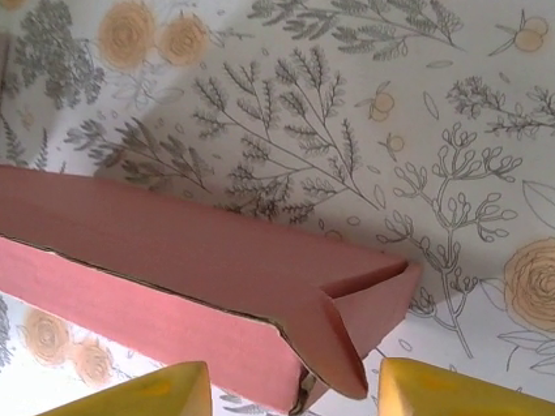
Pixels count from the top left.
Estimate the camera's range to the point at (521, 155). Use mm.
213 millimeters
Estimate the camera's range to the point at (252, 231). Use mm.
210 millimeters
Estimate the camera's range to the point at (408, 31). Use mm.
232 millimeters
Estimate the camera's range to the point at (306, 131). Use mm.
254 millimeters
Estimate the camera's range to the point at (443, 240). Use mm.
228 millimeters
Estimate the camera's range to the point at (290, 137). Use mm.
257 millimeters
